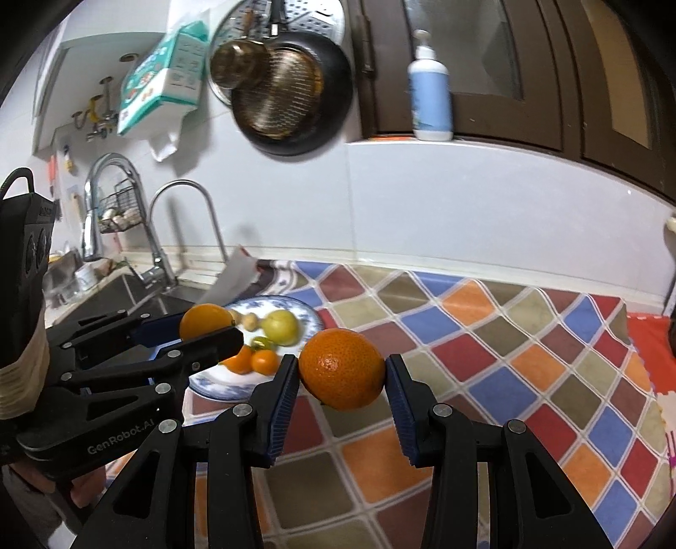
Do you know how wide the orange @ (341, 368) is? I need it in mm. 40 millimeters
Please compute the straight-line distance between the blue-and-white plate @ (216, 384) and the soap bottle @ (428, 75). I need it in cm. 50 centimeters
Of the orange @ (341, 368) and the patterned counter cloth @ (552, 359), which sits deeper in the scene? The patterned counter cloth
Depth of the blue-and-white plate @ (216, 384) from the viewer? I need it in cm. 28 centimeters
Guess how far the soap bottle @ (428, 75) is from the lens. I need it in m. 0.26 meters
